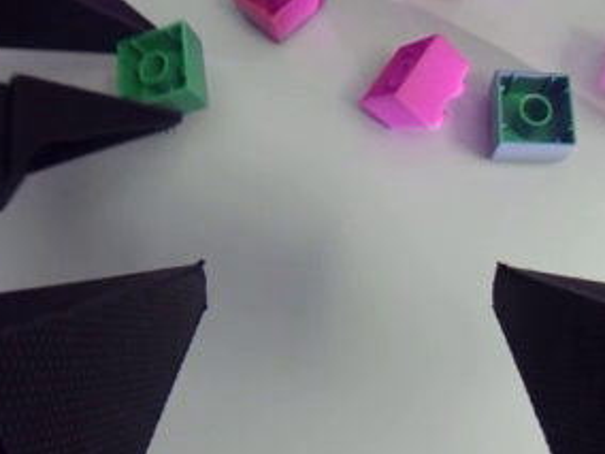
Q: Depth reading at the tilted magenta brick located at (414, 82)? Report lengths in m. Tell me briefly.
A: About 0.162m from the camera.
Q: Less than 0.14m from the camera: is that where the green-topped brick located at (533, 114) is?
A: No
Q: How far are the tilted magenta brick located at (414, 82) and the green-topped brick located at (533, 114) from each other? Report lengths in m. Tell me briefly.
A: Roughly 0.053m.
Q: Need depth of the spot at pixel (292, 376) from the camera. Report lengths in m. Tell me briefly.
A: 0.187m or so.
Q: Who's closer to the camera, the spot at pixel (422, 109) or the spot at pixel (11, 160)? Tell me briefly.
A: The spot at pixel (11, 160), I think.
Q: What's the 3D distance the spot at pixel (11, 160) to the spot at pixel (24, 109)? Report lengths in m. Tell me briefly.
A: They're about 0.016m apart.
